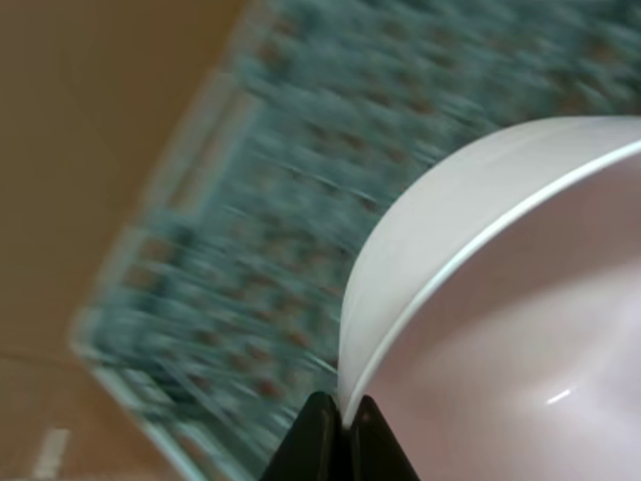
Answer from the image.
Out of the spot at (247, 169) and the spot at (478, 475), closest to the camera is the spot at (478, 475).
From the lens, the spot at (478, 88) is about 44 centimetres away.
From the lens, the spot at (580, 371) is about 12 centimetres away.
